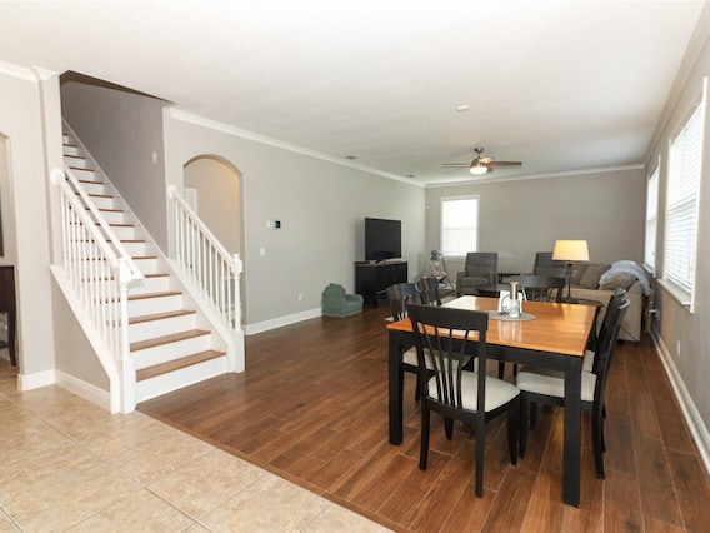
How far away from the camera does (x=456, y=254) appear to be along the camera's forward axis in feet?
31.8

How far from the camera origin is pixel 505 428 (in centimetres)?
265

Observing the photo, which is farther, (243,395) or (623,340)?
(623,340)

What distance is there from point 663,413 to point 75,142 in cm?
743

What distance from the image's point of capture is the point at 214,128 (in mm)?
4847

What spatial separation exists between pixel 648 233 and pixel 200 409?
7.47 meters

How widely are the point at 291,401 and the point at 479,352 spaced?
1.83m

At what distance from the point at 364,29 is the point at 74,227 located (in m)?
3.06

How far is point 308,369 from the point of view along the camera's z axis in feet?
13.0

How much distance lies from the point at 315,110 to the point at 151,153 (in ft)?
6.57

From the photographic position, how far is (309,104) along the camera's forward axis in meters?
4.05

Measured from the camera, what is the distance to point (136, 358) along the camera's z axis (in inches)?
134

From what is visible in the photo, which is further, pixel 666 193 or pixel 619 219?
pixel 619 219

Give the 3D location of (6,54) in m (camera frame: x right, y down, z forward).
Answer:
(-2.68, -1.63, 3.04)

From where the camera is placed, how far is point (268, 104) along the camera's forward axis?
4075 millimetres

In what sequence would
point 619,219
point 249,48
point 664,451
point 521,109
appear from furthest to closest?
point 619,219 → point 521,109 → point 249,48 → point 664,451

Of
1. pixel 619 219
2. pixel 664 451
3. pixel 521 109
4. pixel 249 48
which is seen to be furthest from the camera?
pixel 619 219

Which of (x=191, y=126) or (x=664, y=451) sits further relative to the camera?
(x=191, y=126)

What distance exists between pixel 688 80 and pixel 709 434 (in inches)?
112

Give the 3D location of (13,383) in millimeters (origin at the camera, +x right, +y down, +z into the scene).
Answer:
(-3119, 1067, 3593)

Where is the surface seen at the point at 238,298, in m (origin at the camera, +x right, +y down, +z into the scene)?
(-1.19, 0.33, 3.98)

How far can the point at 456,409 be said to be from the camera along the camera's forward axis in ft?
6.70

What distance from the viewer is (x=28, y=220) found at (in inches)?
134
